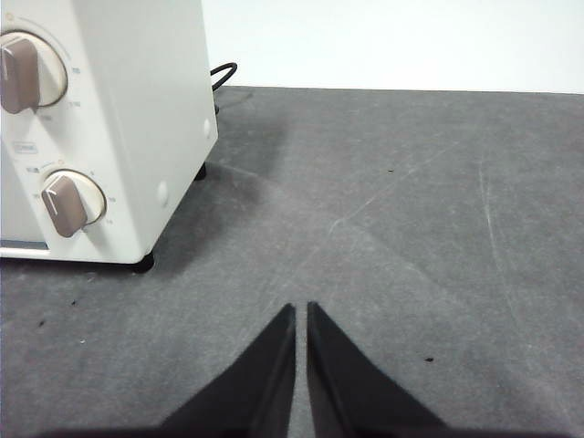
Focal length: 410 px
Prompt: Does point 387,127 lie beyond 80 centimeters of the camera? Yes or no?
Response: no

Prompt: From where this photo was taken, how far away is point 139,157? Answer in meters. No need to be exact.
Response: It's about 0.26 meters away.

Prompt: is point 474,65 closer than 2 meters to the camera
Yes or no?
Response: yes

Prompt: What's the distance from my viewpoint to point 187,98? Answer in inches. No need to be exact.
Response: Looks like 13 inches.

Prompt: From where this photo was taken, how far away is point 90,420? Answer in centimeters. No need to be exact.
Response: Somewhere near 21 centimeters.

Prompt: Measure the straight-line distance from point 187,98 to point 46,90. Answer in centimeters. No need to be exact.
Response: Roughly 13 centimeters in a straight line.

